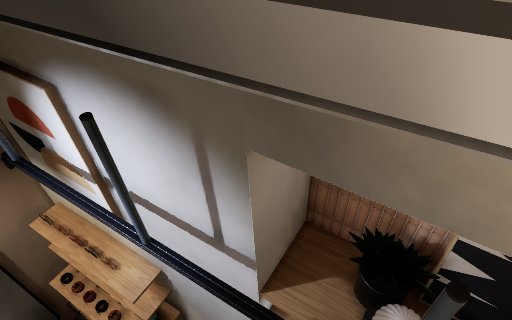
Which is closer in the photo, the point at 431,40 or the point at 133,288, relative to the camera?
the point at 431,40

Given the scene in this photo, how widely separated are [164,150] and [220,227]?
0.373m

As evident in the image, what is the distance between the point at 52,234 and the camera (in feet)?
8.050

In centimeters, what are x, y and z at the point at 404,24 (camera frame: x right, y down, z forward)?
(6.3, -5.8, 14.6)

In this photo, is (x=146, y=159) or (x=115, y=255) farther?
(x=115, y=255)

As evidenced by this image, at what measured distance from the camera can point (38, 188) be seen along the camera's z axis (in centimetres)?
265.9

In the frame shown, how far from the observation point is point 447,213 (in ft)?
2.245

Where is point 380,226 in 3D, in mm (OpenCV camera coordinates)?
(561, 300, 1540)

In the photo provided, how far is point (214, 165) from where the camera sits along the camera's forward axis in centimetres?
106.0

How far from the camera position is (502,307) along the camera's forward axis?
4.239 ft

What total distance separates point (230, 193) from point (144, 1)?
0.929 m

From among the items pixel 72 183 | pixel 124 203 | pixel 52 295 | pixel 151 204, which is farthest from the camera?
pixel 52 295

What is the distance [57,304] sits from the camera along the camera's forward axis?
10.677 feet

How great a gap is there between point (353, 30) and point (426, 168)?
1.857 ft

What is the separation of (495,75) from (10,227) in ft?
10.395

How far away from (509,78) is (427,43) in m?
0.035

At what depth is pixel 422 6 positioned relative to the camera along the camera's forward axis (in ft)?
0.513

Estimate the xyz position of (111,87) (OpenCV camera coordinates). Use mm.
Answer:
(-469, -235, 1109)

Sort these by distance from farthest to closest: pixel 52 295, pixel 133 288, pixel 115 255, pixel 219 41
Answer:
pixel 52 295 > pixel 115 255 > pixel 133 288 > pixel 219 41

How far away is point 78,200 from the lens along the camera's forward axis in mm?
1418

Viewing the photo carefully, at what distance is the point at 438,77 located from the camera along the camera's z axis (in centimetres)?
15.3

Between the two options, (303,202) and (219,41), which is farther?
(303,202)

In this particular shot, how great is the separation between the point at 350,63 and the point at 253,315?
1.038 meters
